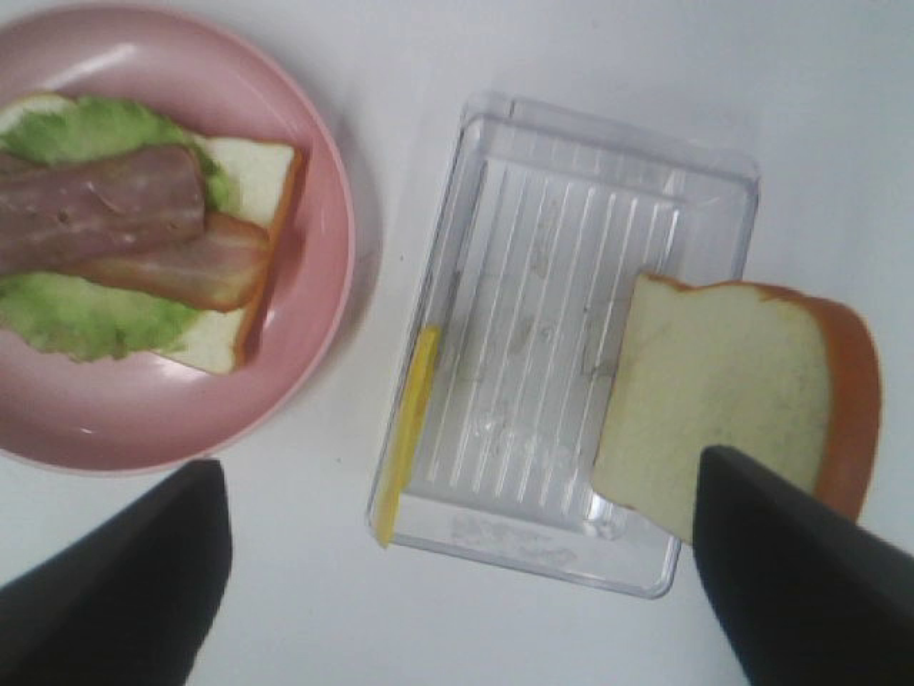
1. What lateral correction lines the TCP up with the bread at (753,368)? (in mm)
It comes to 106 mm right.
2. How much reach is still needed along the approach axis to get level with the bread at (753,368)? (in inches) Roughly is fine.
About 5 in along the axis.
